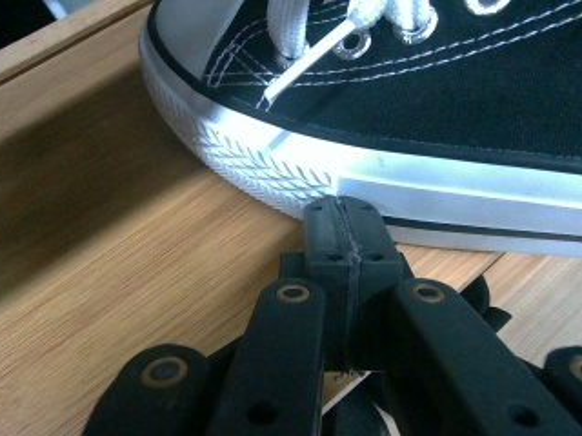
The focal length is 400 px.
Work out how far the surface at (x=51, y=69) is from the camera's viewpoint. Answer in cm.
Approximately 19.3 centimeters.
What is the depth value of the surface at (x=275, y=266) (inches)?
Approximately 4.7 inches.
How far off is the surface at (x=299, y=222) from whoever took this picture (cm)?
Approximately 12.6 centimeters.
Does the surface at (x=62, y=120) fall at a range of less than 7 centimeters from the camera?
No.
